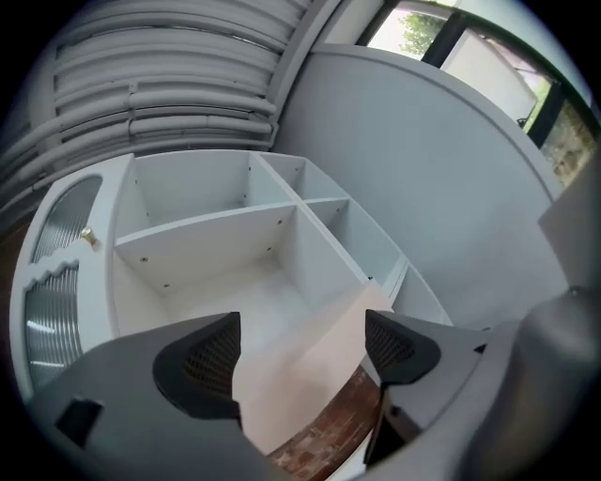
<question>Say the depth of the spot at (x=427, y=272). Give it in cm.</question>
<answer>66.1 cm</answer>
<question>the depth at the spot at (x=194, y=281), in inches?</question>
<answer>13.0 in</answer>
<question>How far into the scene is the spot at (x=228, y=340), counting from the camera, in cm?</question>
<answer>6.3 cm</answer>
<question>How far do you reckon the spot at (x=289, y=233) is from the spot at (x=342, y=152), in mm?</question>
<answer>769 mm</answer>
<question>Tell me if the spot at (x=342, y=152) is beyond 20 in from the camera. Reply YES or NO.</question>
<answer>YES</answer>
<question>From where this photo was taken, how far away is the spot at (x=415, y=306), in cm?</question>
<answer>44.8 cm</answer>
